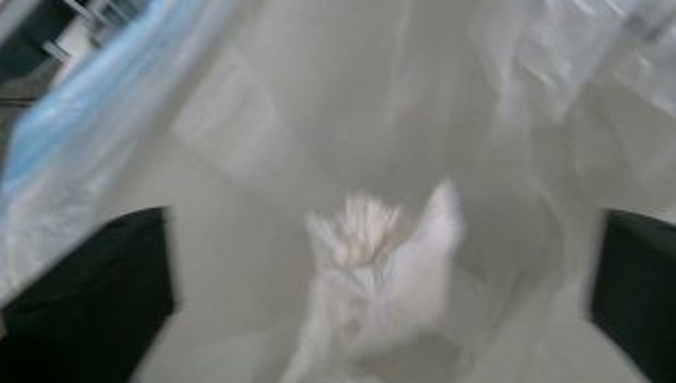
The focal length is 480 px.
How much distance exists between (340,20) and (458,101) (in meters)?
0.061

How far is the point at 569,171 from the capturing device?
0.660 ft

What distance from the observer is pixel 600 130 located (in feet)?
0.567

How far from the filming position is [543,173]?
0.209 metres

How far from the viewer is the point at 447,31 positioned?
0.182 meters

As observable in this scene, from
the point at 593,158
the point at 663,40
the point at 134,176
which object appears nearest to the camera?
the point at 663,40

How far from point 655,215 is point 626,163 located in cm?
2.3

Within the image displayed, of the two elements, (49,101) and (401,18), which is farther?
(401,18)

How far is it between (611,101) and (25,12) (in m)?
0.179

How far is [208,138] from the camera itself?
0.671 feet

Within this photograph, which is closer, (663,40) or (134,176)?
(663,40)

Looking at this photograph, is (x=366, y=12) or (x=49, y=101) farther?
(x=366, y=12)

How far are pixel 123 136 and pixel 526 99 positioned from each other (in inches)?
5.51

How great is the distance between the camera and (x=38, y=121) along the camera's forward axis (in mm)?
139

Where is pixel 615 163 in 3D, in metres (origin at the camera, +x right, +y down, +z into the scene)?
(0.104, -0.011, 0.177)

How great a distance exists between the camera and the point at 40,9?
5.40 inches

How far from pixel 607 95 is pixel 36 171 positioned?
0.180 m

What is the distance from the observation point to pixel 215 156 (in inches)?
8.44

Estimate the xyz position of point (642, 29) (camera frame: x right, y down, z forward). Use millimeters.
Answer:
(87, -46, 136)

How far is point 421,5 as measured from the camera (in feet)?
0.594

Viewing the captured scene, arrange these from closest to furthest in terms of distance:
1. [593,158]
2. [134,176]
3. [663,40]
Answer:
[663,40], [134,176], [593,158]

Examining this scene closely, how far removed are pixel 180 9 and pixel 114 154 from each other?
49mm

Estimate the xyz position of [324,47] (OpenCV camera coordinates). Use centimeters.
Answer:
(-0.6, -6.2, 20.8)
